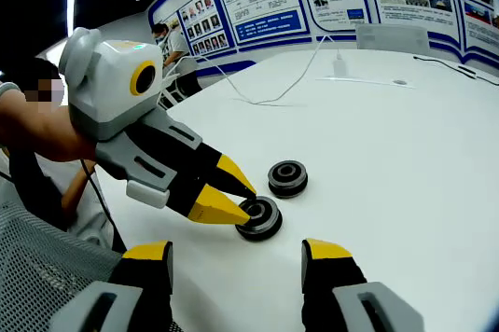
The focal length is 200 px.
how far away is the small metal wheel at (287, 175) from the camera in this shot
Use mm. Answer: 197 millimetres
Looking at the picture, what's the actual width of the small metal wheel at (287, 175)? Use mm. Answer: 40 millimetres
